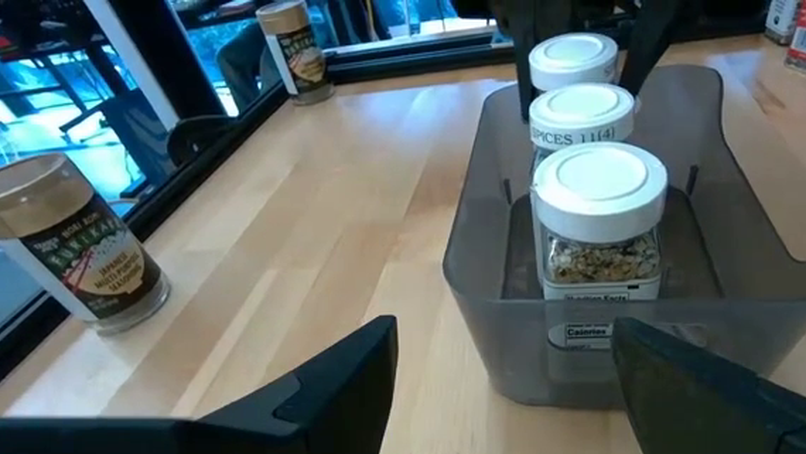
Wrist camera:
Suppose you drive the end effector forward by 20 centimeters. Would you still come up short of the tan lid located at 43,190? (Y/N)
N
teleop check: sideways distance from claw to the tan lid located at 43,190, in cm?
left: 24.0
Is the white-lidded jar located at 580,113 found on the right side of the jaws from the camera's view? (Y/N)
Y
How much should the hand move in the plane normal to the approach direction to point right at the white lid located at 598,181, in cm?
right: 4.0, up: 2.7
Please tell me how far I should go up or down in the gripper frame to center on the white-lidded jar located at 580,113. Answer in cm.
up: 4.7
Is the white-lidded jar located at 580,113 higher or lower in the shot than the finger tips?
higher
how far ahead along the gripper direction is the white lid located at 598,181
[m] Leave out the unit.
0.058
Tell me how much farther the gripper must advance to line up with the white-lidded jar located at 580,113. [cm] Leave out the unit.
10.4
